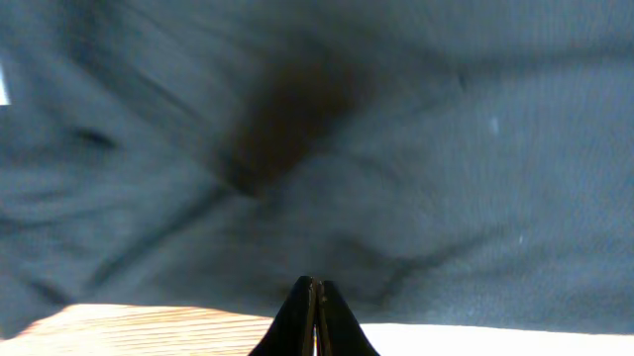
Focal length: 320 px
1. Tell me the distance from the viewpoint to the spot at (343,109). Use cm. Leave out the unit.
13.2
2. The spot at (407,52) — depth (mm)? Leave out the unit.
122
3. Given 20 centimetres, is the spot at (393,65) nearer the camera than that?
Yep
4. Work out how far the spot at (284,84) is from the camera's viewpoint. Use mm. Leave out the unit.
130
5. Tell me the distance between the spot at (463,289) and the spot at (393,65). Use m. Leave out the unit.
0.113
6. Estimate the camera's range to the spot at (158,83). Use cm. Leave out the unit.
13.3
